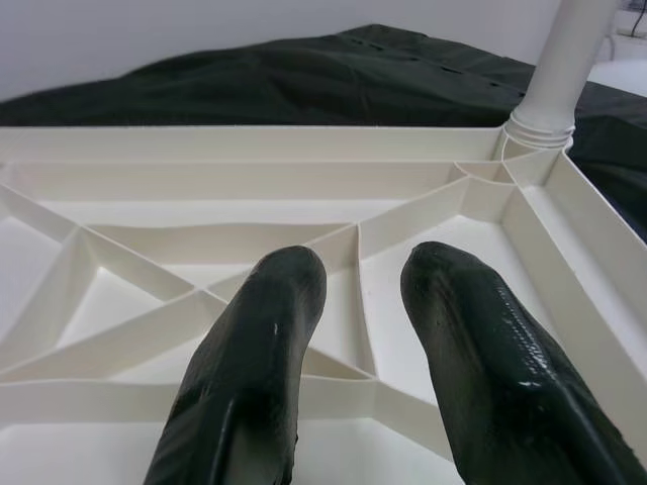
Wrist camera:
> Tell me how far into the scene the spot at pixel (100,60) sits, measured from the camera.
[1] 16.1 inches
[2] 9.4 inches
[1] 16.1 inches
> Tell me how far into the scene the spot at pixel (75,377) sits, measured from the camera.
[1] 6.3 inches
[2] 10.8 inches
[1] 6.3 inches
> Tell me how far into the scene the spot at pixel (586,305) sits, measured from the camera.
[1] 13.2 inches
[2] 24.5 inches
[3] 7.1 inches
[3] 7.1 inches
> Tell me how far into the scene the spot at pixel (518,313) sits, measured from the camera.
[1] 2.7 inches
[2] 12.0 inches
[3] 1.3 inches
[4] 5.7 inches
[1] 2.7 inches
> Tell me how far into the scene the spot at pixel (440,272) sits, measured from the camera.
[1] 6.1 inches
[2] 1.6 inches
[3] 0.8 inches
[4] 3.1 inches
[4] 3.1 inches
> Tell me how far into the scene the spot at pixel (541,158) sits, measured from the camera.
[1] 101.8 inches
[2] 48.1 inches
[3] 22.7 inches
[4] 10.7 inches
[4] 10.7 inches
